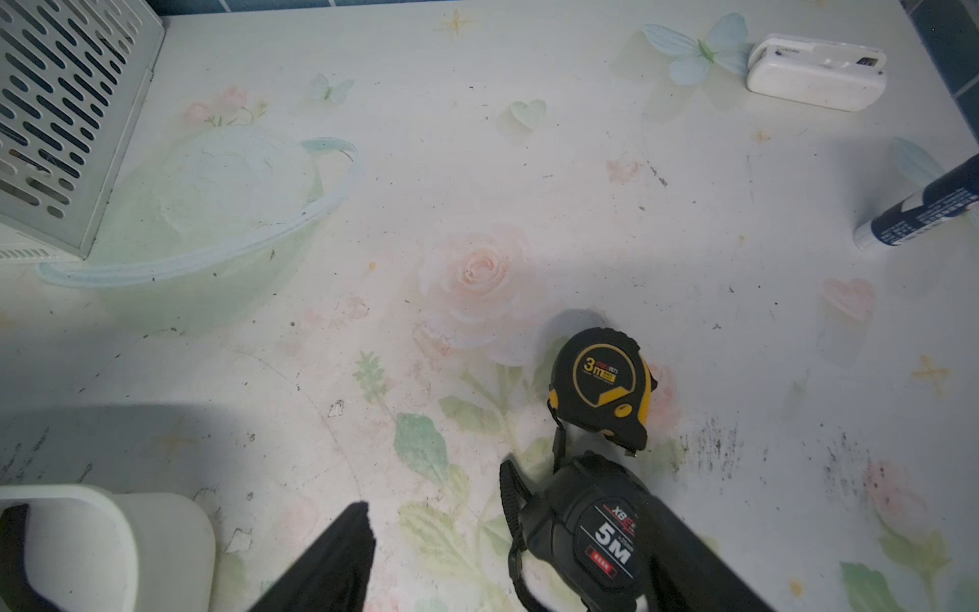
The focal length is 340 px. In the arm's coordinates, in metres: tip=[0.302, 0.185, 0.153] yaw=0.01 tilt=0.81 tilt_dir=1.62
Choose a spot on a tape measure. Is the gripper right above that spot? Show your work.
Tape measure: at (603, 383)
Where the gripper would land: (506, 478)
Error right in the picture ≈ 0.061 m
Error up in the picture ≈ 0.052 m
Picture right, in the arm's axes = (cos(yaw), sin(yaw)) = (cos(0.01), sin(0.01)) = (1.000, 0.010)
Picture up, in the arm's axes = (-sin(yaw), cos(yaw)) = (-0.010, 1.000)
Move = error right × picture right + error up × picture up = 0.061 × (1.000, 0.010) + 0.052 × (-0.010, 1.000) = (0.060, 0.053) m
New position = tip + move = (0.302, 0.185) + (0.060, 0.053) = (0.362, 0.238) m
Distance to move = √(0.060² + 0.053²) = 0.080 m
Lined up (within 0.02 m)? 0.080 ≥ 0.02, so no
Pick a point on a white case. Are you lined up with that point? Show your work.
White case: at (810, 71)
Where the gripper would land: (506, 478)
Error right in the picture ≈ 0.266 m
Error up in the picture ≈ 0.307 m
Picture right, in the arm's axes = (cos(yaw), sin(yaw)) = (cos(0.01), sin(0.01)) = (1.000, 0.010)
Picture up, in the arm's axes = (-sin(yaw), cos(yaw)) = (-0.010, 1.000)
Move = error right × picture right + error up × picture up = 0.266 × (1.000, 0.010) + 0.307 × (-0.010, 1.000) = (0.263, 0.310) m
New position = tip + move = (0.302, 0.185) + (0.263, 0.310) = (0.565, 0.495) m
Distance to move = √(0.263² + 0.310²) = 0.407 m
Lined up (within 0.02 m)? 0.407 ≥ 0.02, so no
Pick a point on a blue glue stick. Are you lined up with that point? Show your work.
Blue glue stick: at (889, 228)
Where the gripper would land: (506, 478)
Error right in the picture ≈ 0.285 m
Error up in the picture ≈ 0.163 m
Picture right, in the arm's axes = (cos(yaw), sin(yaw)) = (cos(0.01), sin(0.01)) = (1.000, 0.010)
Picture up, in the arm's axes = (-sin(yaw), cos(yaw)) = (-0.010, 1.000)
Move = error right × picture right + error up × picture up = 0.285 × (1.000, 0.010) + 0.163 × (-0.010, 1.000) = (0.283, 0.166) m
New position = tip + move = (0.302, 0.185) + (0.283, 0.166) = (0.585, 0.351) m
Distance to move = √(0.283² + 0.166²) = 0.328 m
Lined up (within 0.02 m)? 0.328 ≥ 0.02, so no
